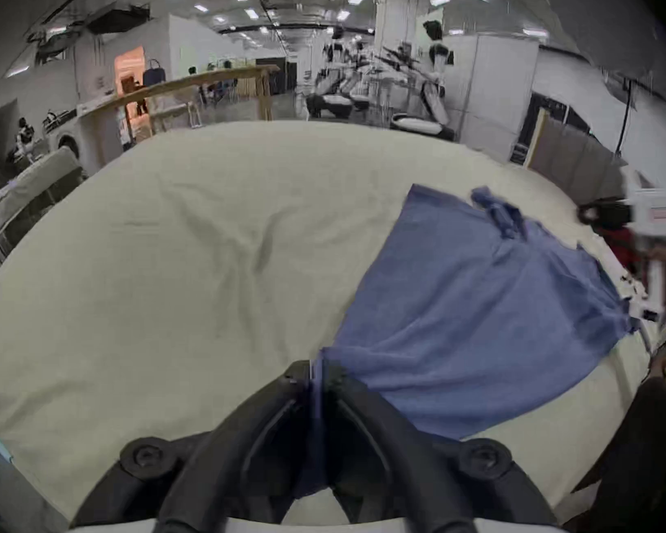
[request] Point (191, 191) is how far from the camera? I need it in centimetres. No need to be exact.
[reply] 34 centimetres
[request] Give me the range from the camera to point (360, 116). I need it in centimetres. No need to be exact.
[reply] 351 centimetres
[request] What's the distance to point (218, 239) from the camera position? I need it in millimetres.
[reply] 256 millimetres
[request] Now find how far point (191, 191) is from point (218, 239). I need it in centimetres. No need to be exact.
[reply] 17 centimetres
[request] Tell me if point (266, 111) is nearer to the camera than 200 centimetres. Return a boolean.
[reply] True
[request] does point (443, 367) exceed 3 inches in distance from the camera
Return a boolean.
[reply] True
